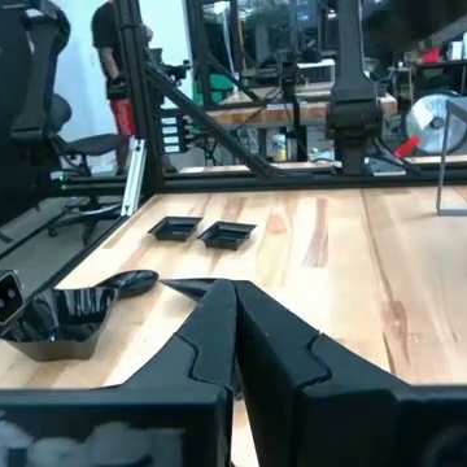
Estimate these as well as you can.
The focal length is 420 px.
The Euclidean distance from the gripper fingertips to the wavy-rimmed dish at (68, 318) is 36.3cm.
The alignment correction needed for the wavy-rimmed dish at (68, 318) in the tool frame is 14.9cm left and 17.7cm down.
